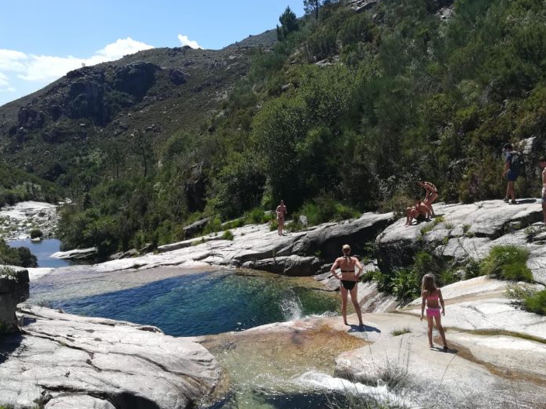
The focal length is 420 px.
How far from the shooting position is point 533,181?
54.3 ft

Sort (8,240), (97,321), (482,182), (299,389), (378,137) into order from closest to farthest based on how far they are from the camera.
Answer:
(299,389) < (97,321) < (482,182) < (378,137) < (8,240)

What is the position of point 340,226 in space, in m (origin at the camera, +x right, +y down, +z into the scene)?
(3.36, 1.11, 21.05)

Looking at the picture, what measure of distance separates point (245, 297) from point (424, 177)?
11.2 metres

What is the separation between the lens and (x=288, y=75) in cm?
5158

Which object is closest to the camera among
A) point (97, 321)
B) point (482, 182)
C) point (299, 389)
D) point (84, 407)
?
point (84, 407)

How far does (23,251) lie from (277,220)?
26.1 m

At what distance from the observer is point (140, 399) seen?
7.88 m

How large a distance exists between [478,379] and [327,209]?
17.5 meters

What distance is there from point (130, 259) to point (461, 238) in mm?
21078

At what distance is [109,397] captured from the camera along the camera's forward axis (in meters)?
7.56

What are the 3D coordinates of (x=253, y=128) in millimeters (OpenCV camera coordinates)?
(-1538, -6119, 34256)

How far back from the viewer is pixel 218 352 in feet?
35.8

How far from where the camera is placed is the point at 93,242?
4809 cm

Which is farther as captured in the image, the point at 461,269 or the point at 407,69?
the point at 407,69

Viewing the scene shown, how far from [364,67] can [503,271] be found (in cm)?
2494

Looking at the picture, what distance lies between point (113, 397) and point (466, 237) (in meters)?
11.8

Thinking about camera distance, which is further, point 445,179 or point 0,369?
point 445,179

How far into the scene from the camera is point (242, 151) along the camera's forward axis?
3901 cm

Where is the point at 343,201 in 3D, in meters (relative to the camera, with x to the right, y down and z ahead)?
(4.25, -0.16, 25.51)

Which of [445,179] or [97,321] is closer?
[97,321]

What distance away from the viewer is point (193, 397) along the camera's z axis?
8.73m

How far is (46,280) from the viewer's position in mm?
25042
